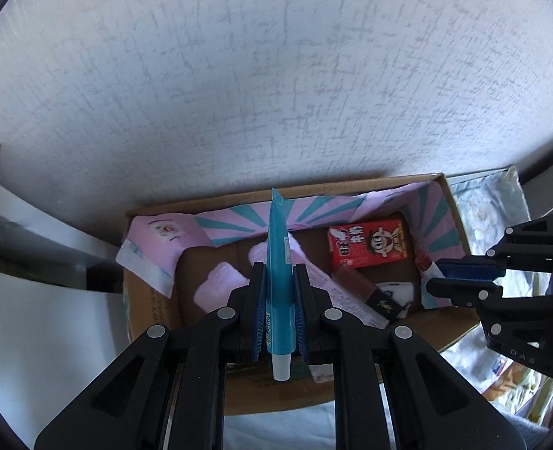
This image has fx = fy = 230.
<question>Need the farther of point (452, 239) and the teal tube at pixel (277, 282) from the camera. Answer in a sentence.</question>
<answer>Point (452, 239) lies farther out.</answer>
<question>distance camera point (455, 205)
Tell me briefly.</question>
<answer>Estimated at 0.194 m.</answer>
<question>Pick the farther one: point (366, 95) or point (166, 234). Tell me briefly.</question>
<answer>Looks like point (166, 234).</answer>
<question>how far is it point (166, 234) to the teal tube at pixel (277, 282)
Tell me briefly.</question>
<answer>About 0.151 m, straight-line.</answer>
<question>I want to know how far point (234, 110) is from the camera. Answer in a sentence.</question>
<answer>The camera is 0.129 m from point (234, 110).</answer>
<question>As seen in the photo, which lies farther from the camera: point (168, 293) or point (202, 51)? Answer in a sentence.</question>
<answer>That's point (168, 293).</answer>
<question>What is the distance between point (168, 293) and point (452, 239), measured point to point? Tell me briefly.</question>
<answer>approx 0.315 m</answer>
